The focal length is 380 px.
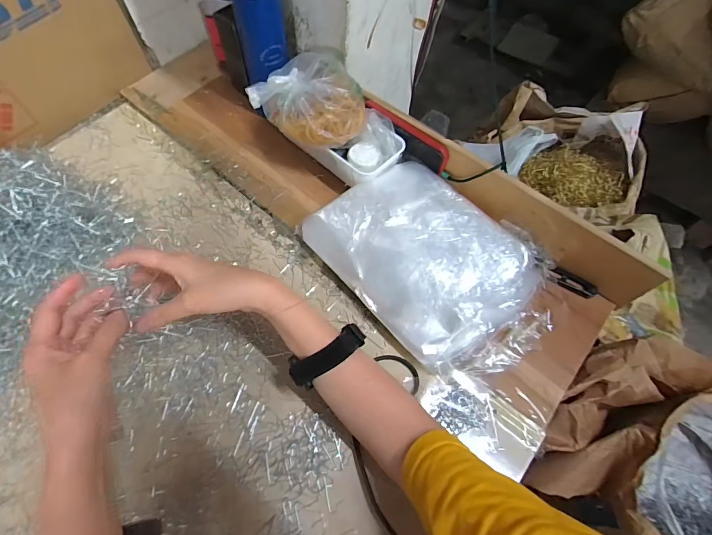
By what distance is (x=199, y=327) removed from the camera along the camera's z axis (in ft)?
1.533

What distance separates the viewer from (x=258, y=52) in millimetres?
526

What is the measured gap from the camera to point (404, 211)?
0.488 meters

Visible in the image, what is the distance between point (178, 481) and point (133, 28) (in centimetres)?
66.4

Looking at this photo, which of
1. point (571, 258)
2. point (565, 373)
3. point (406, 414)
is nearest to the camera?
point (406, 414)

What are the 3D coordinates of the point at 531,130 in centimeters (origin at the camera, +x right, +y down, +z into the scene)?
(38.3, -30.0, 83.1)

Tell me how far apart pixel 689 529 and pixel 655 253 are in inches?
15.00

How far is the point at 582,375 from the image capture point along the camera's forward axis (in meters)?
0.485

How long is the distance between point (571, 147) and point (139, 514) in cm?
97.1

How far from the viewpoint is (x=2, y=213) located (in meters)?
0.438

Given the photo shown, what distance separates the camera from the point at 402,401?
14.65 inches

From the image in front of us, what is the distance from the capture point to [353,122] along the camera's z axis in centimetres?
50.0

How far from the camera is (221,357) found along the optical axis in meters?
0.453

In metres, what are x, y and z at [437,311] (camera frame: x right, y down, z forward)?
(0.094, 0.051, 0.441)

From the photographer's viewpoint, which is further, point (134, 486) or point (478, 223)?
point (478, 223)

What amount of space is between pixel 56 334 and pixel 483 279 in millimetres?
430

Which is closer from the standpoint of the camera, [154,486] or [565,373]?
[154,486]

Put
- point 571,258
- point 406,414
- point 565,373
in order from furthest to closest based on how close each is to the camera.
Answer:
point 571,258 → point 565,373 → point 406,414

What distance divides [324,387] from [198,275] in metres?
0.163

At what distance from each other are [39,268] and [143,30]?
41.9cm

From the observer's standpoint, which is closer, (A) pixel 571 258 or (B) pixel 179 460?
(B) pixel 179 460

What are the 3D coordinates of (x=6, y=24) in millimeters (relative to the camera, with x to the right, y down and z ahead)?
(-442, -308, 467)

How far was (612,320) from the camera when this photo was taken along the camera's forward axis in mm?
587
